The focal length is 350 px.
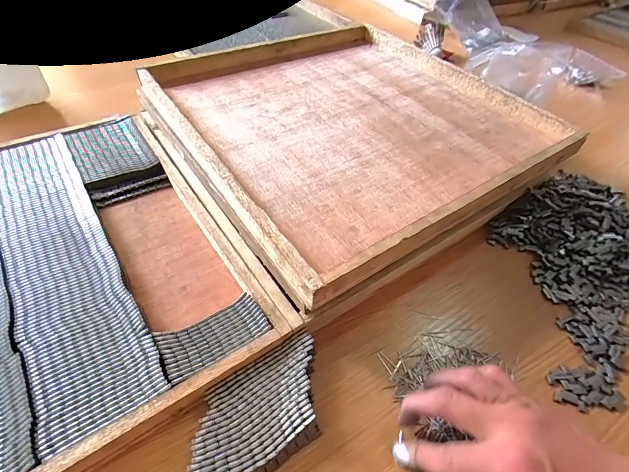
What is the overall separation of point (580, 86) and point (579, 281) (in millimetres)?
559

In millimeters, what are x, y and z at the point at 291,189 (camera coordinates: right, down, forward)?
(-22, -46, 339)

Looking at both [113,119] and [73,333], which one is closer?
[73,333]

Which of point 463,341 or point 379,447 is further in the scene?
point 463,341

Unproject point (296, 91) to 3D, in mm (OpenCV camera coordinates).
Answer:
(-25, -196, 471)

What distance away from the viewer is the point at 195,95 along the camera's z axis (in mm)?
445

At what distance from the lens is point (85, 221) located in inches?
13.74

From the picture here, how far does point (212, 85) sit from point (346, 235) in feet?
1.005

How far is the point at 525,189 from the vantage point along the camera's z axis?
423 mm

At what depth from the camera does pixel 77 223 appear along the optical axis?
0.346 m

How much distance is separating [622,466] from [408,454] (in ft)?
0.407

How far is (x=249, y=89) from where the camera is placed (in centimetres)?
46.7

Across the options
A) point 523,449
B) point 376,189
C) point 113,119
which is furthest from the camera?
point 113,119

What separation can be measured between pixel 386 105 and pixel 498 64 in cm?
16.6

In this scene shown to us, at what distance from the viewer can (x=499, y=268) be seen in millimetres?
379

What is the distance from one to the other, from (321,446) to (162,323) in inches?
6.48

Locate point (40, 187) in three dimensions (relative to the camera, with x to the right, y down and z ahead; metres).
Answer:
(-0.295, -0.052, 0.375)

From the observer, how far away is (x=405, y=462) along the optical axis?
237 millimetres

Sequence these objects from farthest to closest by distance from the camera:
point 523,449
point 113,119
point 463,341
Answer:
point 113,119 → point 463,341 → point 523,449

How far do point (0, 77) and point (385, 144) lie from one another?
51.3 cm

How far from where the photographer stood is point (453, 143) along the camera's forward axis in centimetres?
41.0

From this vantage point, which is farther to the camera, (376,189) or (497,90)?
(497,90)

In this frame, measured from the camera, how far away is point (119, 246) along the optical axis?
13.89 inches
